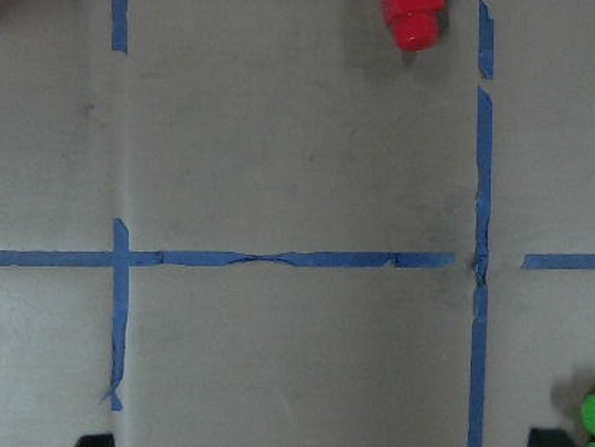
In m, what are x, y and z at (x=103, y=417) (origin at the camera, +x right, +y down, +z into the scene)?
(-0.129, 0.129, 0.448)

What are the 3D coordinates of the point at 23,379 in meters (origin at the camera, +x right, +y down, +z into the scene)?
(-0.181, 0.104, 0.442)

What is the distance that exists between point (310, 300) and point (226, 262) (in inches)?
2.40

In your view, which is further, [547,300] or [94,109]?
[547,300]

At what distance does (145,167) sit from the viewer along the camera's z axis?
435 mm

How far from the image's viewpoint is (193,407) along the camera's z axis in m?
0.451

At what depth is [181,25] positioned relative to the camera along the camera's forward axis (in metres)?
0.428

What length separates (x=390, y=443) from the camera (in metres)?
0.461

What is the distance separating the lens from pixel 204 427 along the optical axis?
0.452 metres

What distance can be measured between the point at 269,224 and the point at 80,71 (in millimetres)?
158

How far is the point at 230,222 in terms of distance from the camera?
0.441 m

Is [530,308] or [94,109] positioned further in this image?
[530,308]

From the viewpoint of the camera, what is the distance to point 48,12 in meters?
0.422

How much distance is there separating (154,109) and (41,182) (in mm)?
88

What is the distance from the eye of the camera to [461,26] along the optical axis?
0.439 m

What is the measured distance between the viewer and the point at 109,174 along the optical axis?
1.423 ft

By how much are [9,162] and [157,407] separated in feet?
0.617

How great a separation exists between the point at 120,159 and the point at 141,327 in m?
0.112

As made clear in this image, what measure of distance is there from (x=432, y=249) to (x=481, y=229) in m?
0.035

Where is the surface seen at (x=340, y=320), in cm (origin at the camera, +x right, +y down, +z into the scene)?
(2.9, 6.4, 45.1)
